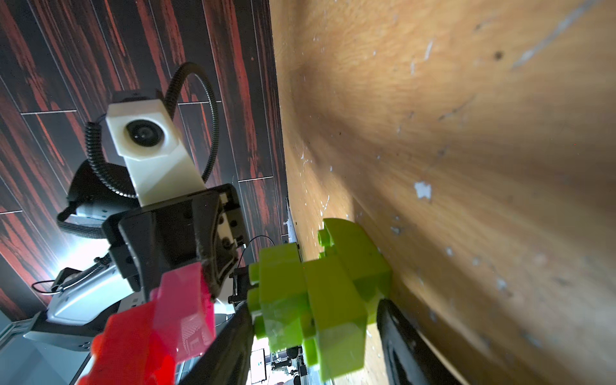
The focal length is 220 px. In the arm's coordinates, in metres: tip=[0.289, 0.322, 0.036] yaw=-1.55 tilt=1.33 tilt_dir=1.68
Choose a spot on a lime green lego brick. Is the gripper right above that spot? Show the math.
Lime green lego brick: at (337, 303)
Where the gripper would land: (311, 313)
Offset right in the image ≈ 0.009 m
Offset up in the image ≈ 0.020 m
Image right, in the arm's axes = (cos(yaw), sin(yaw)) = (cos(-1.55), sin(-1.55)) = (0.021, -1.000)
Image up, in the arm's axes = (-sin(yaw), cos(yaw)) = (1.000, 0.021)
Move = offset right * image right + offset up * image up = 0.009 * (0.021, -1.000) + 0.020 * (1.000, 0.021) = (0.020, -0.009) m
Goal = tip + move = (0.289, 0.322) + (0.020, -0.009) = (0.309, 0.313) m
Length of the move = sqrt(0.020^2 + (-0.009)^2) = 0.022 m
Lined up (within 0.02 m)? 0.022 >= 0.02, so no
